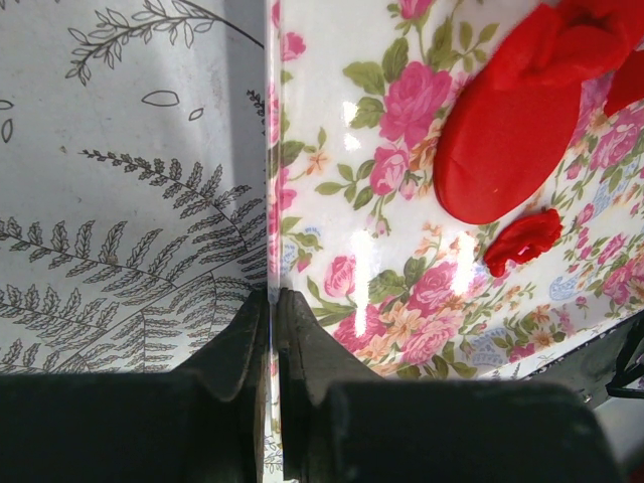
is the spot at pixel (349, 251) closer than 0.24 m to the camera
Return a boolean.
true
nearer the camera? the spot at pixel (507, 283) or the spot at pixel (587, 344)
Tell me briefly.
Looks like the spot at pixel (507, 283).
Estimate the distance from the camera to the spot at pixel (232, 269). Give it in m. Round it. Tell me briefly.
0.14 m.
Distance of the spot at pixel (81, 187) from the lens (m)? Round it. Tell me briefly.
0.10 m from the camera.
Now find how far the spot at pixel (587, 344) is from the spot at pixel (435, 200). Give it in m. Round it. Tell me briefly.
Roughly 0.23 m.
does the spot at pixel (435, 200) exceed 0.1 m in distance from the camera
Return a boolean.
true
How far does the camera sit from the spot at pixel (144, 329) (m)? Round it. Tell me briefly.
Looks like 0.13 m.
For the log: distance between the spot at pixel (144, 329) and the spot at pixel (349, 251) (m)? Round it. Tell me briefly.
Around 0.07 m.
